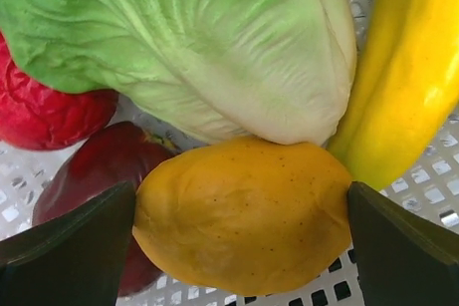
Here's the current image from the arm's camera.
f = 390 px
Compared with the green lettuce at pixel (201, 7), which side edge of the frame is the red fruit at pixel (31, 117) closer to, left or right?
left
Which side of the photo is the red fruit at pixel (31, 117) on, left or right?
left
